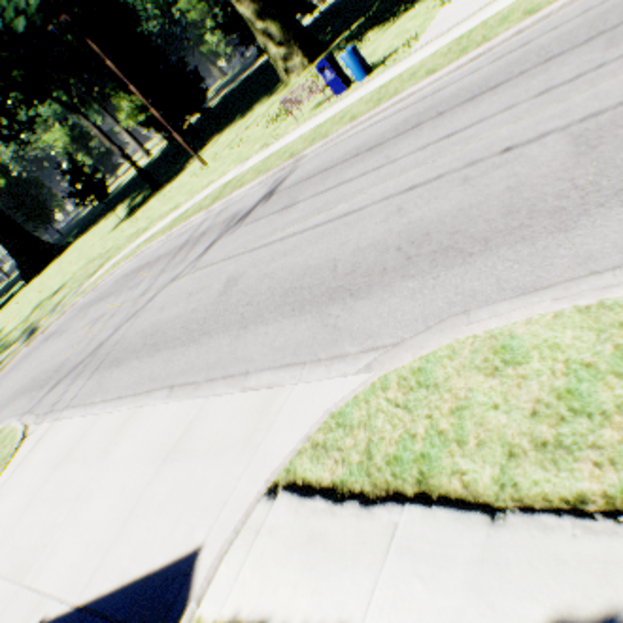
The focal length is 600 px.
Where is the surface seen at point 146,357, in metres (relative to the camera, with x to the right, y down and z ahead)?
(-3.54, 1.00, 13.31)

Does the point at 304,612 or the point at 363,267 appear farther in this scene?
the point at 363,267

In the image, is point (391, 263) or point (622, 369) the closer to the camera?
point (622, 369)

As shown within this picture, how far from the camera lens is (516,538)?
395 centimetres

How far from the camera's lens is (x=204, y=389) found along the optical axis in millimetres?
9721

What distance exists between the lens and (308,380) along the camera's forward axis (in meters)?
7.64

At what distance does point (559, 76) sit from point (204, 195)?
55.5ft

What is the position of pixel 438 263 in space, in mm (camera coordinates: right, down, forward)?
(1613, -602, 7506)

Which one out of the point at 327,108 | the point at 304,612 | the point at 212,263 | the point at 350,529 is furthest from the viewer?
the point at 327,108

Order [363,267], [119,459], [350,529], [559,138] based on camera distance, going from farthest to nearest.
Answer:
1. [119,459]
2. [363,267]
3. [559,138]
4. [350,529]

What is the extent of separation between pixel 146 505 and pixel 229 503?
1.90 meters

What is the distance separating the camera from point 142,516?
799 centimetres

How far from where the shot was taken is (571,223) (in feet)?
20.5

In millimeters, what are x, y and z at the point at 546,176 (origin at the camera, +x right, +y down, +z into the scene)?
(2904, -1660, 7264)

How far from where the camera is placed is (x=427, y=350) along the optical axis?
20.3 ft

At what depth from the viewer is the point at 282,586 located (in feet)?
17.0

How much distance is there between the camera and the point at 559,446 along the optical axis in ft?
13.8

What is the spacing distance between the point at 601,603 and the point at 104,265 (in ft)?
92.7

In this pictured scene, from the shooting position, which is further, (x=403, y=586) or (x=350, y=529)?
(x=350, y=529)

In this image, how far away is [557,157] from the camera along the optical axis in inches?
291

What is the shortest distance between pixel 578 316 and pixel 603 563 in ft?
7.23

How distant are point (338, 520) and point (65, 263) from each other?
149 ft

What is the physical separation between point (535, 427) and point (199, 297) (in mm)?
10483
